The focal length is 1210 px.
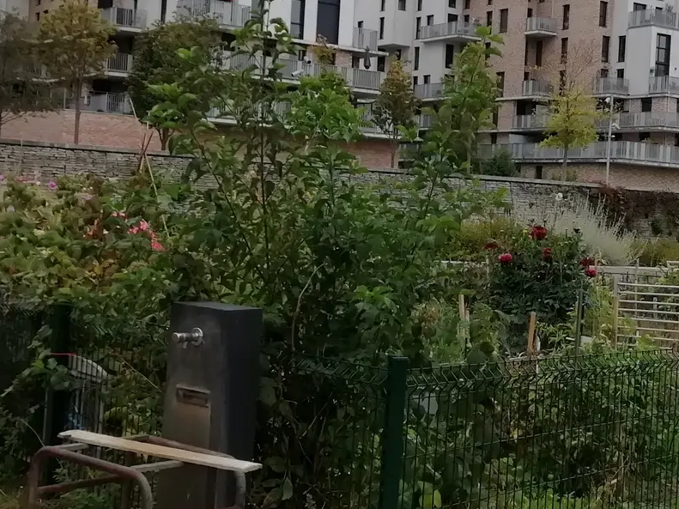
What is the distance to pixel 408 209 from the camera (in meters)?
5.31

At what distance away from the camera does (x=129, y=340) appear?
5.82m

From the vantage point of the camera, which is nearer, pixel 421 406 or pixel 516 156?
pixel 421 406

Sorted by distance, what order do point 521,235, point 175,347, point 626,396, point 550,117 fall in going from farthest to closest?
point 550,117 → point 521,235 → point 626,396 → point 175,347

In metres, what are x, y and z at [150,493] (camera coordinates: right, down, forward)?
(-0.65, 0.82, 4.32)

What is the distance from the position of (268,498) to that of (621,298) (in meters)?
9.91

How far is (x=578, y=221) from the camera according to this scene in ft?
81.0

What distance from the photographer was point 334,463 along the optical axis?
495 cm

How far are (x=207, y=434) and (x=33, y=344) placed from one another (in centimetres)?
221

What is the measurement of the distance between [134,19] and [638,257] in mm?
37240

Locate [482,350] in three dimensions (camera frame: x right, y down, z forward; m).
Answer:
(0.70, 0.47, 5.85)

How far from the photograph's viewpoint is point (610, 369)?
19.6ft

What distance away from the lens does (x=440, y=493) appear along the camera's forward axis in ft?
16.8

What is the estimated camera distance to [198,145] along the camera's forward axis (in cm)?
520

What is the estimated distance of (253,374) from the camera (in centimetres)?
469

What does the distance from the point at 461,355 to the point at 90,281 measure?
7.80 feet

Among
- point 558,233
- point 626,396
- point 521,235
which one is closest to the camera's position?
point 626,396

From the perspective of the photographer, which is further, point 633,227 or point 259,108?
point 633,227

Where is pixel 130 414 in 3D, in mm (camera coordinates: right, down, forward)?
(-971, 743, 5836)

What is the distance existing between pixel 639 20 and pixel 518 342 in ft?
200

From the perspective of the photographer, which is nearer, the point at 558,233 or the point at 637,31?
the point at 558,233

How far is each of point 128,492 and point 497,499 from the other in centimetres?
159

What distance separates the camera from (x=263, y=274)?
5159 millimetres
